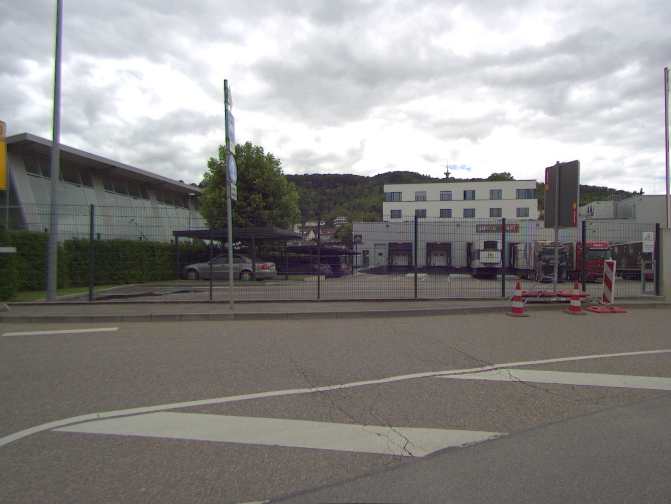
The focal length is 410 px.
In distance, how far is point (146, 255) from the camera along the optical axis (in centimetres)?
1950

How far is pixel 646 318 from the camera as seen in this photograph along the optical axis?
869 centimetres

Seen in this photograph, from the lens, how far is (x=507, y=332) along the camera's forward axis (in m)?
7.11

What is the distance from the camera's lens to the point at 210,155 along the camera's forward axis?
90.5 ft

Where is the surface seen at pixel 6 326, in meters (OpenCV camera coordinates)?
(-5.36, 1.17, 7.11)

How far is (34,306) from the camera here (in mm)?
8472

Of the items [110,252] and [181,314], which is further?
[110,252]

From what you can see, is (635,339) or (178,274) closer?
(635,339)

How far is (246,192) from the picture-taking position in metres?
26.6

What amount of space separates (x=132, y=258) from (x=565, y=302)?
17.0 m

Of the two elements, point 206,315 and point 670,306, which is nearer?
point 206,315

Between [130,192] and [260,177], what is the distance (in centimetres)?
2266

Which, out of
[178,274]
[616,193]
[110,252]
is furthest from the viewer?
[616,193]

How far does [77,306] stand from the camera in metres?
8.55

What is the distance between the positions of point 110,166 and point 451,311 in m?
40.0

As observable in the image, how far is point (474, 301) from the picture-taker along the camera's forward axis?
9.58 meters

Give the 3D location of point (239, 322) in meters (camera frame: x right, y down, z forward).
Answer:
(-1.72, 1.23, 7.61)

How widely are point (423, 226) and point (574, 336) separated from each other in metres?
51.7

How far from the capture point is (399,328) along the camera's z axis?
289 inches

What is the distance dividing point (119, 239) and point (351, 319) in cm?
1384

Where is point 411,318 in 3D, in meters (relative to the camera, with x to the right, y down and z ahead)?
(1.55, 1.29, 8.28)

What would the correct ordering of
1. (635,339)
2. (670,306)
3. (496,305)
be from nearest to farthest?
(635,339) → (496,305) → (670,306)

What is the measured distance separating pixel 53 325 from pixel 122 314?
3.39ft
